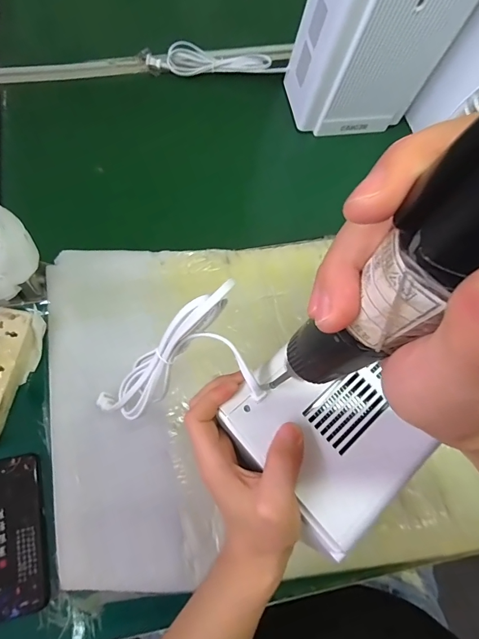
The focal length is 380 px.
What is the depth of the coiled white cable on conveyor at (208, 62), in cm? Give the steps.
Opposite edges: (145, 64), (286, 64)
True size ≈ 26.1 cm
Size in pixels = 286 - 145 = 141 px
Distance = focal length · true size / size in pixels = 380 · 26.1 / 141 = 70.3 cm
